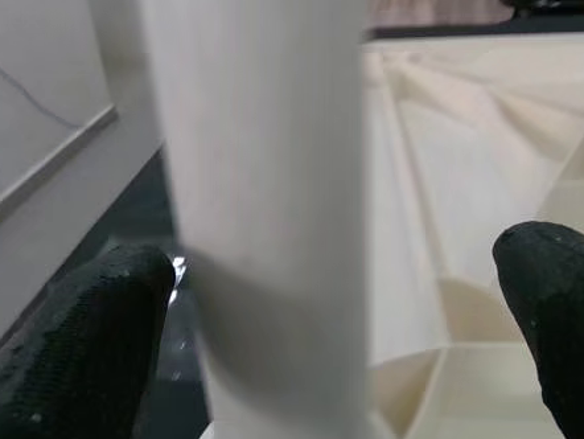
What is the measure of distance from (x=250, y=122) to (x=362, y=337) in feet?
0.152

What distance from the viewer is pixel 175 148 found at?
0.088m

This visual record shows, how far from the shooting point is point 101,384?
0.227 ft

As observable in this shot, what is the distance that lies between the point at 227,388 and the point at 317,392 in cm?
1.7

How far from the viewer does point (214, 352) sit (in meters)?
0.100

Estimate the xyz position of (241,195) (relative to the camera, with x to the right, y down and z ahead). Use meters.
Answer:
(-0.008, -0.004, 0.085)

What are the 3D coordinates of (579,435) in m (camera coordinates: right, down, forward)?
(0.041, 0.031, 0.076)

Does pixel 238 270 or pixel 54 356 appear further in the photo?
pixel 238 270

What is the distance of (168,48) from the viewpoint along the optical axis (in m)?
0.080

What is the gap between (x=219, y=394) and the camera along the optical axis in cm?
10.5

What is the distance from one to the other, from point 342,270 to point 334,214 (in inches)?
0.40

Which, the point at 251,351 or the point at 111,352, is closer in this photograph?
the point at 111,352

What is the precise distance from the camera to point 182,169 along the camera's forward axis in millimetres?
89

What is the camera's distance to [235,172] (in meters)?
0.084

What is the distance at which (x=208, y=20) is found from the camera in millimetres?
75

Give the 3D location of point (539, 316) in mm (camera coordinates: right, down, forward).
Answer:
(38, 15, 82)

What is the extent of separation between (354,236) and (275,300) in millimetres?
18

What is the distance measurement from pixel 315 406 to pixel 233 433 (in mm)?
20

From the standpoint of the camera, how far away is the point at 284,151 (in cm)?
8.3

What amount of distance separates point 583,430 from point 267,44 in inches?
2.76
